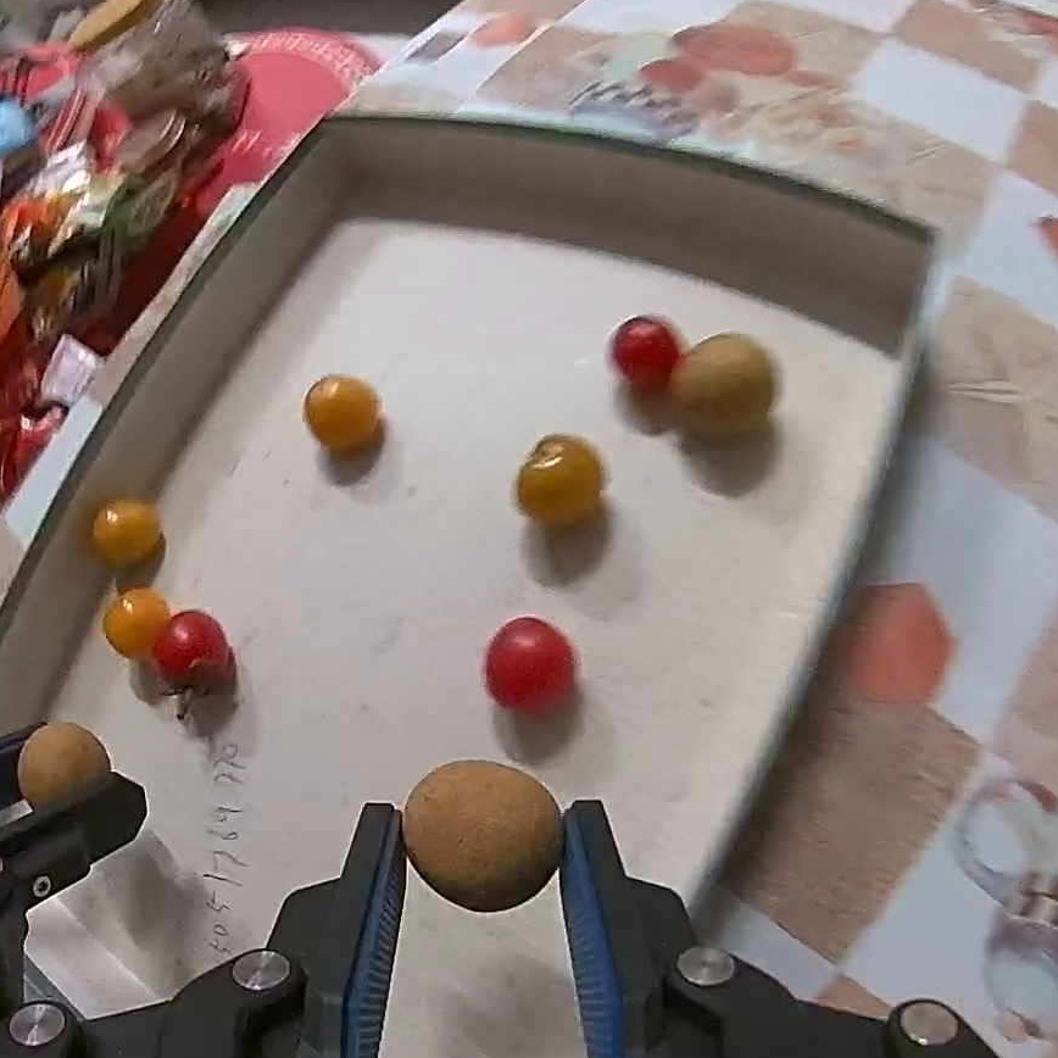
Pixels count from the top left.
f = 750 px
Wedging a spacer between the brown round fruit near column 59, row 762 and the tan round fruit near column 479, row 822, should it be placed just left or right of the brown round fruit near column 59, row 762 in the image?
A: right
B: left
A
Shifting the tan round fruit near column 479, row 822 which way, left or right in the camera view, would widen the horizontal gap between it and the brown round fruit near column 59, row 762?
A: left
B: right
B
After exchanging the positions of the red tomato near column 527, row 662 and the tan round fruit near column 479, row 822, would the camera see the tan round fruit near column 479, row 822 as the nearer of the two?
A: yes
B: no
B
